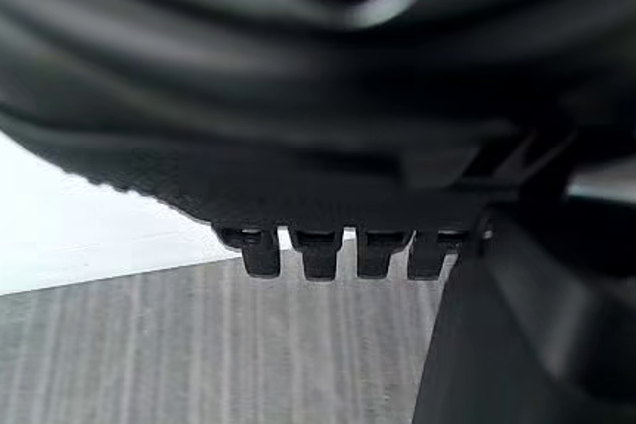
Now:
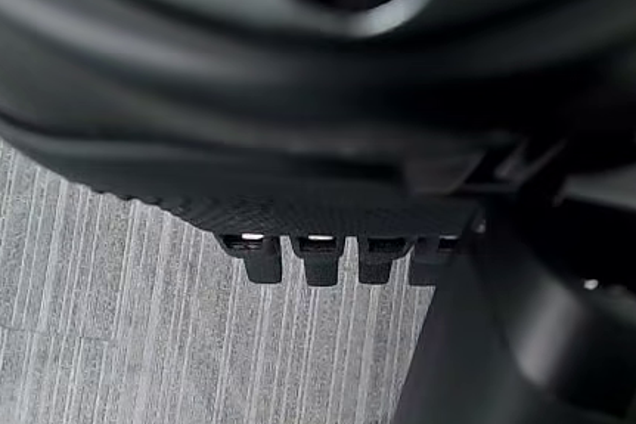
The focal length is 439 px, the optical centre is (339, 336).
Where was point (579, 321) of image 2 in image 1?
on the gripper
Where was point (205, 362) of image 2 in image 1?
out of view
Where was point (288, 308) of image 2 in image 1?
out of view
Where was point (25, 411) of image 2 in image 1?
out of view
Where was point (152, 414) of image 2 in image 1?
out of view
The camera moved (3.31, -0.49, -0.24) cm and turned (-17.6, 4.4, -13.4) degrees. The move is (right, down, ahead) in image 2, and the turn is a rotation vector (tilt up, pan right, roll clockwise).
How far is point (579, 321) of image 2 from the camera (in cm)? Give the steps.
Same point in image 1: it moves with the camera, so can't triangulate
Depth by eye ~ 4.4 cm
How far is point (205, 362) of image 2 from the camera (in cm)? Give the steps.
Same point in image 1: out of view, so can't triangulate
Depth by eye ~ 62.0 cm
